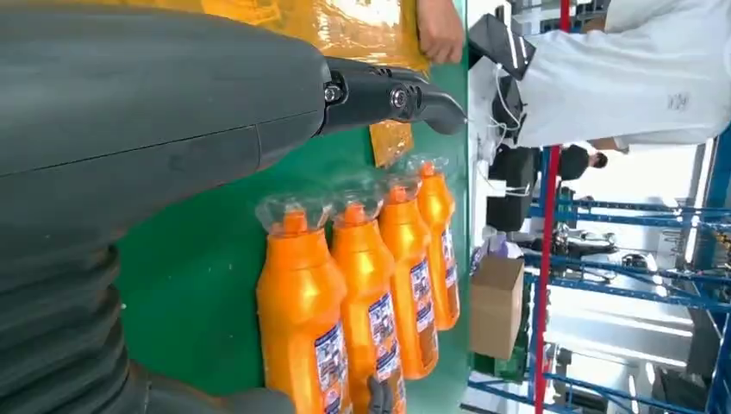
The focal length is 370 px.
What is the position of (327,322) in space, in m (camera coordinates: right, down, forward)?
(-0.036, 0.093, 0.303)

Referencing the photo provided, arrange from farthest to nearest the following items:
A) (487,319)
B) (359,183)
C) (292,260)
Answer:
(487,319)
(359,183)
(292,260)

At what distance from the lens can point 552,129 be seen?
3.467 feet

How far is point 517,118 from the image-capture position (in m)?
1.06

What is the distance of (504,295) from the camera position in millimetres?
887

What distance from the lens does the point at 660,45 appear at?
0.91 metres

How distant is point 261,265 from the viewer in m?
0.31

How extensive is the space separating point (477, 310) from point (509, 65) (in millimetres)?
576

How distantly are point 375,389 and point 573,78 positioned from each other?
0.98m

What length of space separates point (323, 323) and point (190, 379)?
102 mm

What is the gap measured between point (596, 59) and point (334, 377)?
3.458 feet

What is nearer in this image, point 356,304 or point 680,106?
point 356,304

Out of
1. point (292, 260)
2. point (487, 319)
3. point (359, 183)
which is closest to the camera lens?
point (292, 260)

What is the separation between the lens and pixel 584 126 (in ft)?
3.35

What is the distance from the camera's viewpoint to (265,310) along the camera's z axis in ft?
0.97

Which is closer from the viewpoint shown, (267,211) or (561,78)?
(267,211)

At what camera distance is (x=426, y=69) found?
59.3 centimetres

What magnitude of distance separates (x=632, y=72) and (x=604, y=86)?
6.7 cm

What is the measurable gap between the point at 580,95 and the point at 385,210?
82.8 cm

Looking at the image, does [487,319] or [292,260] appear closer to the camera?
[292,260]

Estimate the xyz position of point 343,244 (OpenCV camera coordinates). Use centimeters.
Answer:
(-2.7, 3.5, 37.2)

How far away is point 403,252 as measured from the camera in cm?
45.3

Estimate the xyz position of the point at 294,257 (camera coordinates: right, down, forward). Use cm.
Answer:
(-6.0, 3.8, 29.0)
